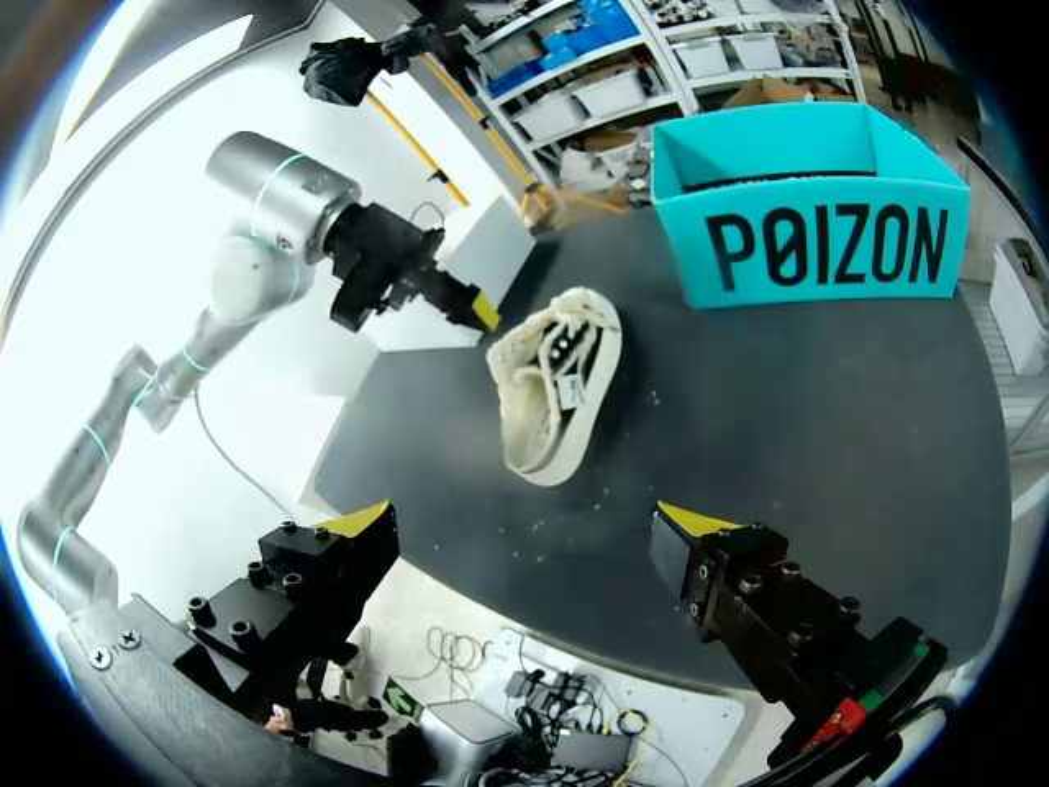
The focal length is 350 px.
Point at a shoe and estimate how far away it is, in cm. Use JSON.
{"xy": [554, 384], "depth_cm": 35.0}
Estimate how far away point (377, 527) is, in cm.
9.4
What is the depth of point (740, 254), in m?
0.289
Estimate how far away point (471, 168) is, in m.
1.950
